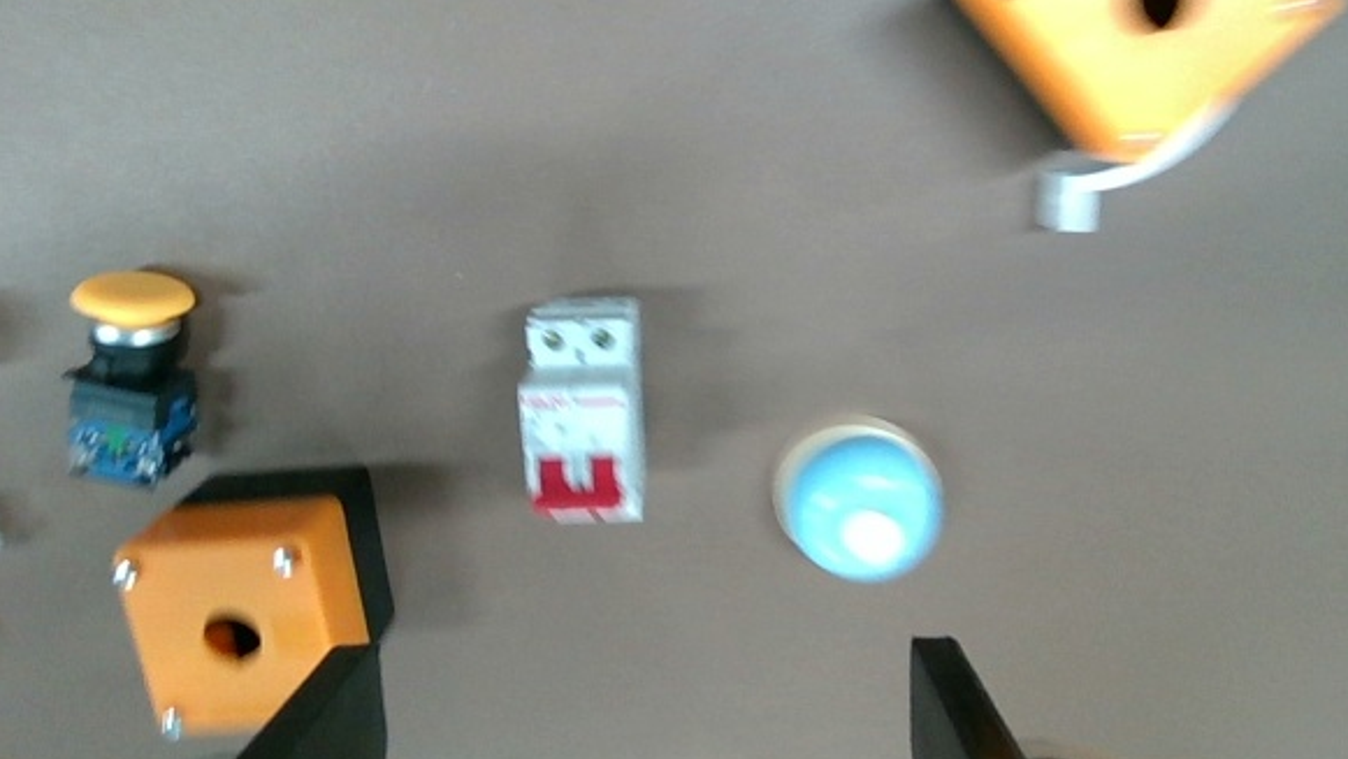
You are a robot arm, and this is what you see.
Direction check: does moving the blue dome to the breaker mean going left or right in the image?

left

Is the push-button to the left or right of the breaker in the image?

left

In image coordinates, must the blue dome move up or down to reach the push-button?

up

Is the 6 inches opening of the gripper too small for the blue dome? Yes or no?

no

